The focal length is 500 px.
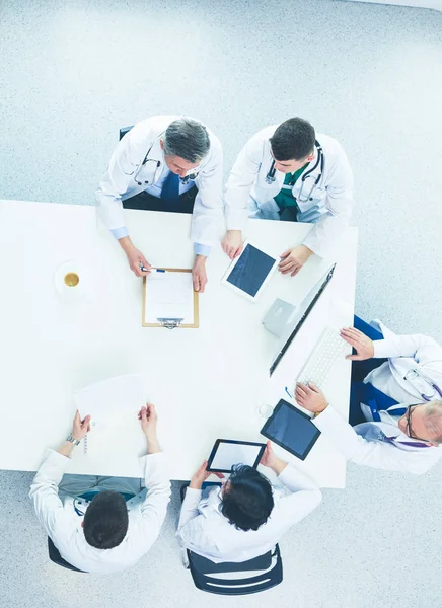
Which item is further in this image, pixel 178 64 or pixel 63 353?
pixel 178 64

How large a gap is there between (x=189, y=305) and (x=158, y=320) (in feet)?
0.39

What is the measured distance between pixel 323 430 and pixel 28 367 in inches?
41.1

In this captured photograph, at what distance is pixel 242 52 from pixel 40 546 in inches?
100

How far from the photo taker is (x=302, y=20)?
2.59 meters

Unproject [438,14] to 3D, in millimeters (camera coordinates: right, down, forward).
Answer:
(1152, -1533, 2674)

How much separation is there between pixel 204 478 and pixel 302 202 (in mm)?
1112

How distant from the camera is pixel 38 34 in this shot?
243 cm

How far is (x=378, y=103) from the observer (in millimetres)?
2619

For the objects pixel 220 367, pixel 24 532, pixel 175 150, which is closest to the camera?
pixel 175 150

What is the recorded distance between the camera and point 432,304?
2568mm

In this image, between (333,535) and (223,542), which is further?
(333,535)

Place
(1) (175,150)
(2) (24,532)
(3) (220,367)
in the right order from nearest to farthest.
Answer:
(1) (175,150) < (3) (220,367) < (2) (24,532)

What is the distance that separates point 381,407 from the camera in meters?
2.00

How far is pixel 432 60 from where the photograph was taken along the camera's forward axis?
105 inches

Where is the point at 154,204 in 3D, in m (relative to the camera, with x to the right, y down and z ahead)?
(-0.27, -0.41, 2.07)

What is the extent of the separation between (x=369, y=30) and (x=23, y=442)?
2552 millimetres

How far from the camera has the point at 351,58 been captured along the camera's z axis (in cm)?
261

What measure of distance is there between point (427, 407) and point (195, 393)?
0.79 meters

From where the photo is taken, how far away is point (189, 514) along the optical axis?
189 cm

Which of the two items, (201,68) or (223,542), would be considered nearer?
(223,542)

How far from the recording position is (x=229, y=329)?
180cm

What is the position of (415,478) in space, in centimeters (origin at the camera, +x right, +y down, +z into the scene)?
(95, 86, 248)
